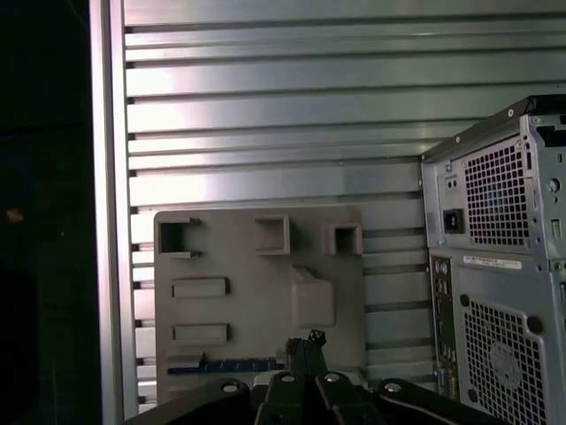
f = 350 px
Input: Check if the point at (247, 222) is closer to camera than the point at (89, 385). Write 1 for yes and 0 for no.
Output: 1
Input: Check if the point at (138, 227) is closer to camera than the point at (72, 204). Write 1 for yes and 0 for no.
Output: 1
Input: Would you say the tray at (266, 302) lies more than 67 centimeters from where the camera is? Write 1 for yes and 0 for no.
Output: 0
Input: What distance separates the ram at (225, 365) from the camera?
Output: Its depth is about 35.0 centimeters.
Input: Between the tray at (266, 302) and the ram at (225, 365), how far is it?
Output: Approximately 7.4 centimeters.
Input: Along the viewing direction, how far away is the point at (341, 101)?
Output: It's 38.5 centimeters away.
